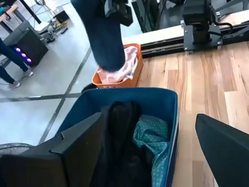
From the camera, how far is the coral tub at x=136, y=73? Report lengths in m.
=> 0.607 m.
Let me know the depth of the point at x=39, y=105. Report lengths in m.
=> 2.393 m.
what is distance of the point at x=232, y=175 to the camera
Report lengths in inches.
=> 2.7 in.
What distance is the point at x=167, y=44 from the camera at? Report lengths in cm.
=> 67.2 cm.
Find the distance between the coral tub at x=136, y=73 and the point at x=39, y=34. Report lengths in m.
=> 3.647 m.
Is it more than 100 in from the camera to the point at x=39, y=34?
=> Yes.
